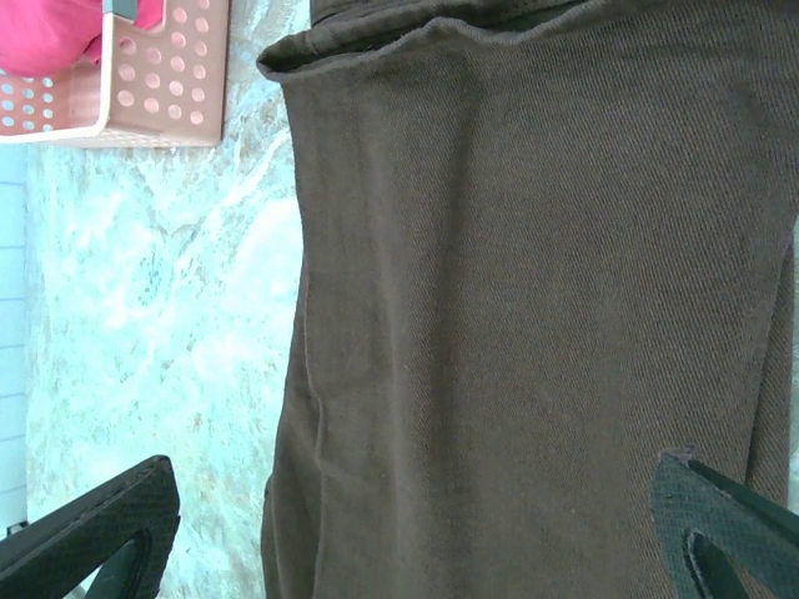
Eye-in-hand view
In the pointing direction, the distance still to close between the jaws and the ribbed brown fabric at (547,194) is 12.9 cm.
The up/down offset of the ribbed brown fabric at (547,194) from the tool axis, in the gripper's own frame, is 2.5 cm up.
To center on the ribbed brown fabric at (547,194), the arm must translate right.
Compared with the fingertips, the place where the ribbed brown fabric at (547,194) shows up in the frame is higher.
